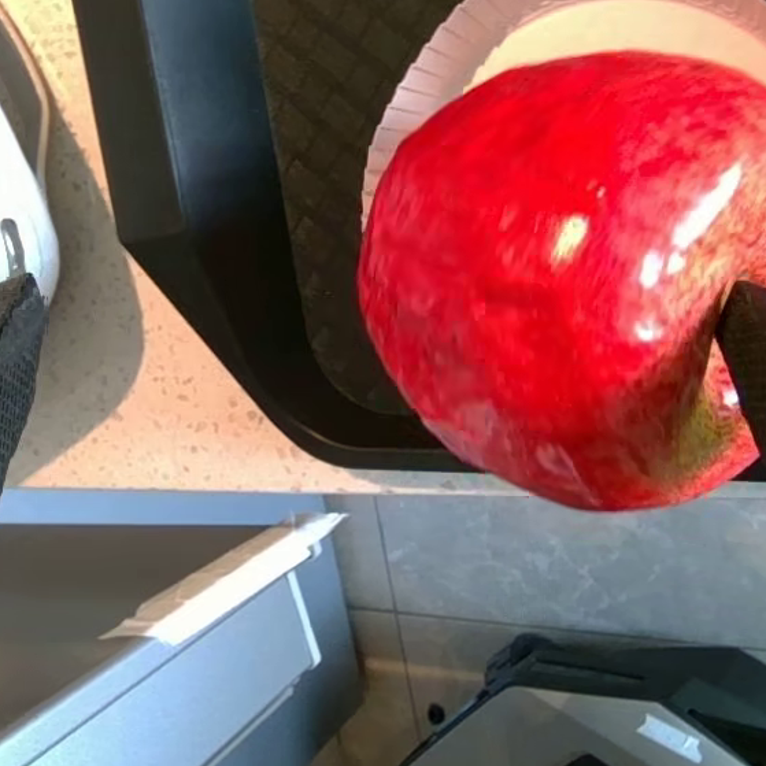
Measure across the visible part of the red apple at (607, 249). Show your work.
Real size ≈ 7.4 cm
Opposite edges: (481, 466), (715, 64)
Size in the image = √((715 - 481)² + (466 - 64)²) = 465 px
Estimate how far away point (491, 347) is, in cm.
13.6
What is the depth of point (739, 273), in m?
0.132
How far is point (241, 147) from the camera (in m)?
0.237
